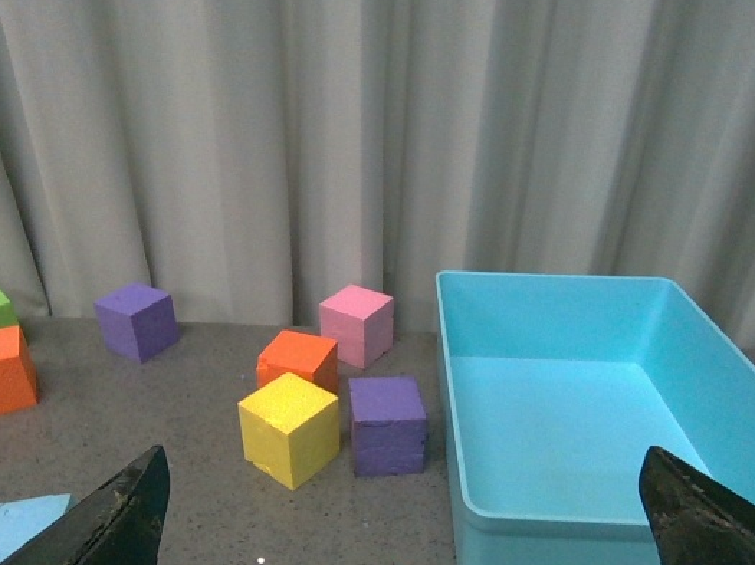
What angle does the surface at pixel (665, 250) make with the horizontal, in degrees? 89
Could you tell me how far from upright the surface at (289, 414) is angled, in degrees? 88
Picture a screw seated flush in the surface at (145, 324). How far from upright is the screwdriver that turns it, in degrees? 86
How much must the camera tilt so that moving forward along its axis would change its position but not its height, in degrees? 26
